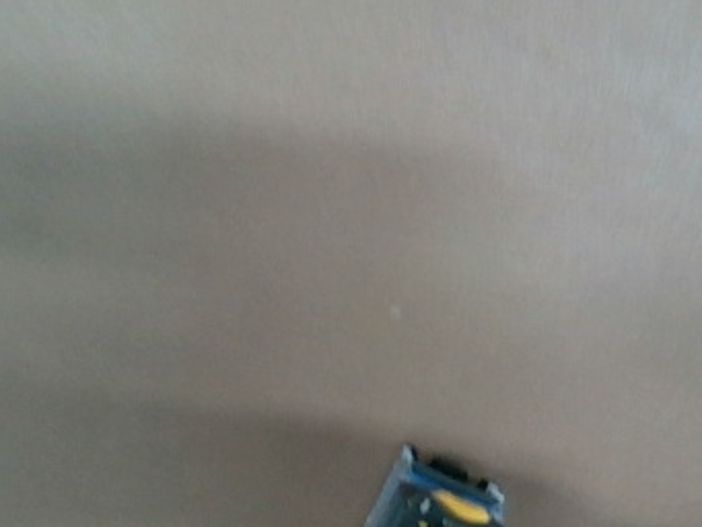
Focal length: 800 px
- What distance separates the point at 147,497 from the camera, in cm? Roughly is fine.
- 23 centimeters
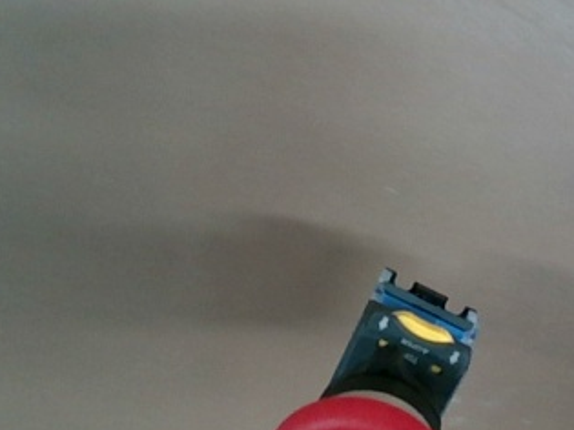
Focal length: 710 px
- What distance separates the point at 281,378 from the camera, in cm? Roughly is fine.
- 28 centimeters
